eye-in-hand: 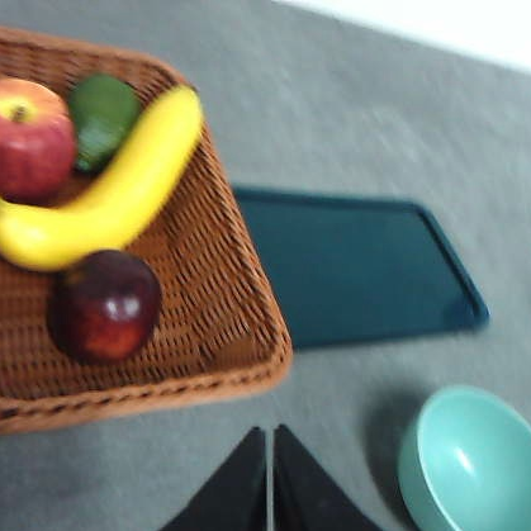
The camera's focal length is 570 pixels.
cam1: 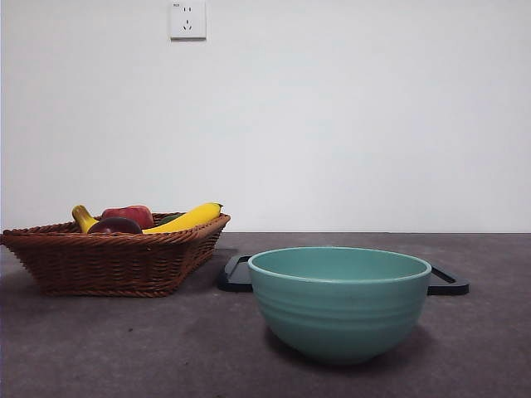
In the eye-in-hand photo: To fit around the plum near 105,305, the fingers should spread 6.0 cm.
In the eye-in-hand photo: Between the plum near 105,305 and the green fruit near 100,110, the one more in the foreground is the plum.
